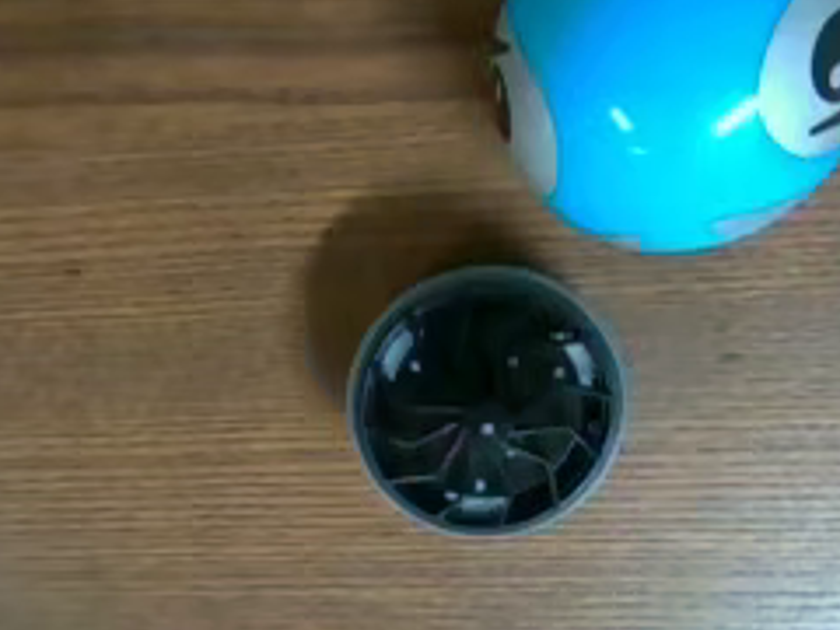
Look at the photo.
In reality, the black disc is 5.0 cm wide.
